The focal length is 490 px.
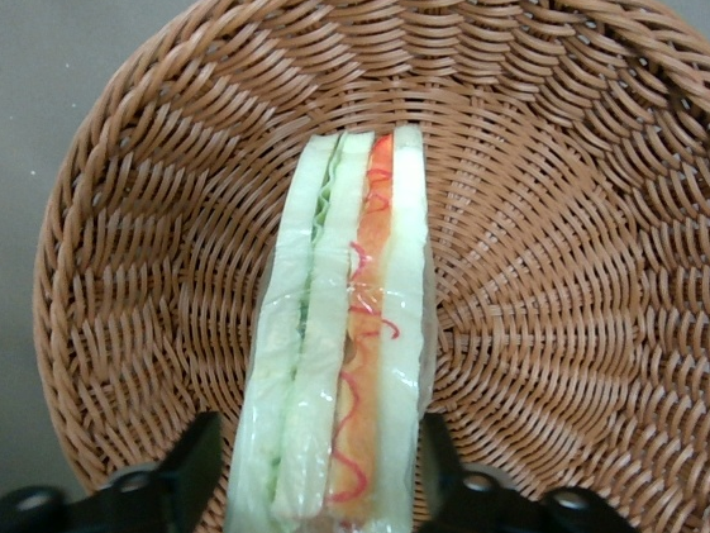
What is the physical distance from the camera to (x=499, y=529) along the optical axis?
9.6 cm

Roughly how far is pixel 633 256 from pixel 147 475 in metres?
0.203

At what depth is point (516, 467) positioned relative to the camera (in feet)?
0.775

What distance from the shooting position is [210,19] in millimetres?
166

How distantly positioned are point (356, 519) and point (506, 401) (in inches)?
5.08

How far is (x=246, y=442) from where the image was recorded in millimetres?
130

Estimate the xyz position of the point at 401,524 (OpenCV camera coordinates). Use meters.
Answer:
(0.012, 0.067, 0.124)

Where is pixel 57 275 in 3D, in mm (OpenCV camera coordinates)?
(-114, 4, 188)

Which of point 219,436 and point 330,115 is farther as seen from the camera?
point 330,115

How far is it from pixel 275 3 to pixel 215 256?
0.111 m

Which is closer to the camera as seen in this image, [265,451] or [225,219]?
[265,451]

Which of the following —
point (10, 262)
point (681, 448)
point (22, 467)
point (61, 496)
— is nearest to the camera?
point (61, 496)

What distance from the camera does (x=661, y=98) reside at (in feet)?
0.552

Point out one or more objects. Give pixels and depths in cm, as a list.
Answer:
- basket floor (558, 281): 21.4 cm
- sandwich (333, 472): 12.4 cm

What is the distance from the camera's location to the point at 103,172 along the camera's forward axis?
7.26 inches

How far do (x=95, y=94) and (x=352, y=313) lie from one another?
17.2 centimetres

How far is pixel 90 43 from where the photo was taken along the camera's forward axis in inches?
8.82

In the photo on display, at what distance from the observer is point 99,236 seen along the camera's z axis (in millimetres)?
194
